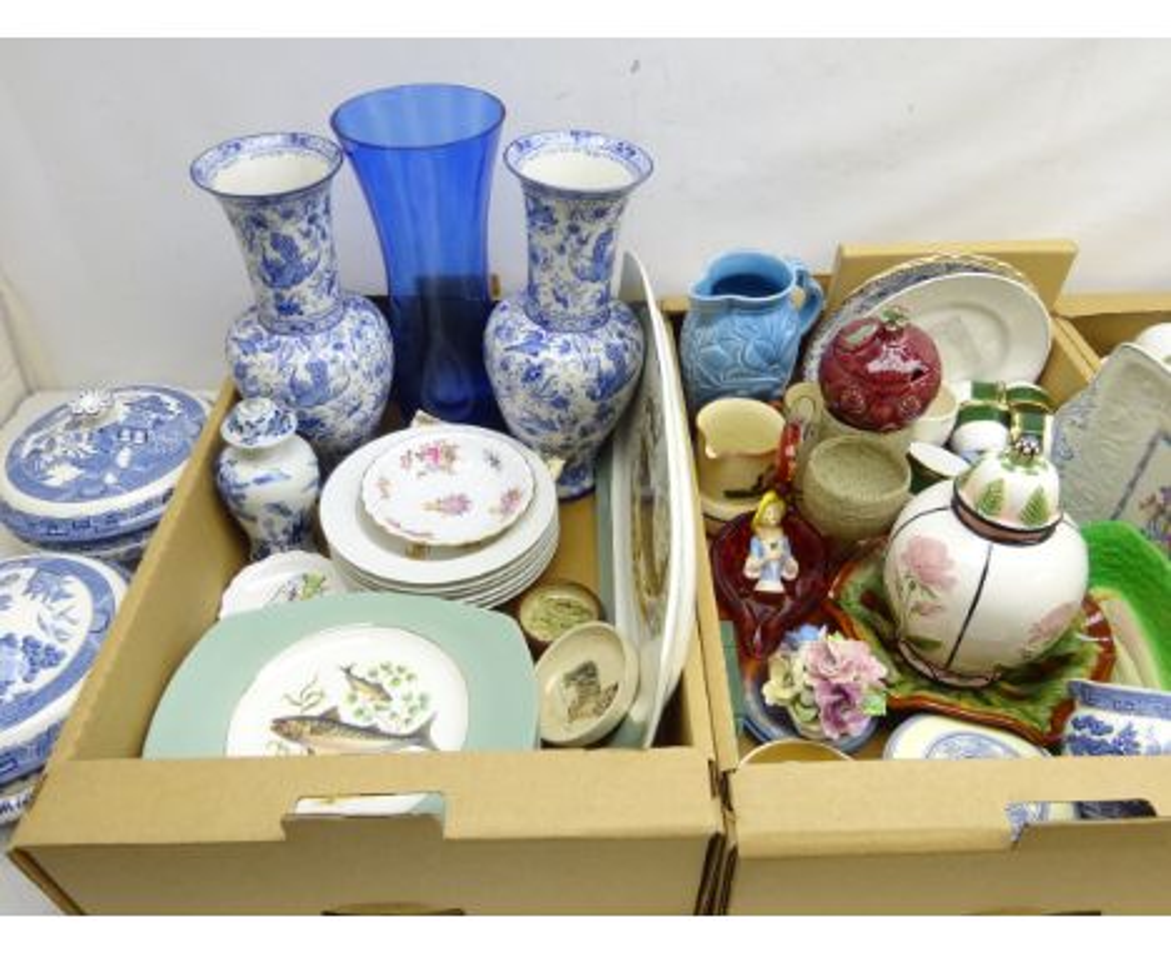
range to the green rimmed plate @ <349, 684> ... 81 cm
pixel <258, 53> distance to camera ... 95 cm
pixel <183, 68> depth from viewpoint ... 95 cm
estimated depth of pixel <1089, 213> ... 107 cm
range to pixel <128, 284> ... 109 cm
